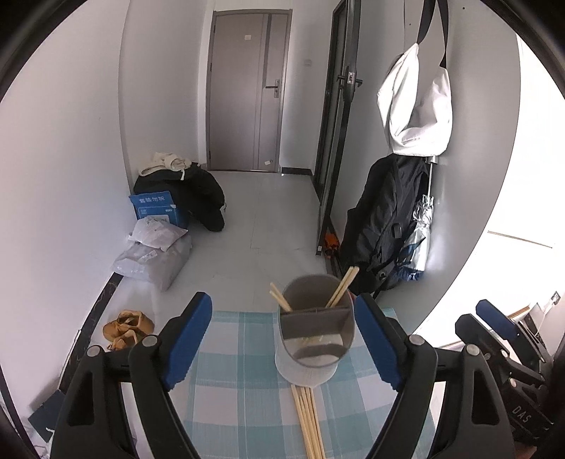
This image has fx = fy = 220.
the blue checked cloth at pixel (230, 371) observed depth ... 13.1 inches
the blue checked cloth at pixel (230, 371) / the grey-and-white utensil holder at pixel (314, 339) distance ... 6.5 inches
the grey-and-white utensil holder at pixel (314, 339) depth from viewpoint ... 12.4 inches
the dark jacket at pixel (388, 219)-point (296, 157) closer to camera ... the dark jacket at pixel (388, 219)
lens-to-point (346, 190) distance ... 45.9 inches
sensor-to-point (374, 409) distance ... 10.8 inches
est. distance the dark jacket at pixel (388, 219) to point (202, 84) ... 91.2 inches
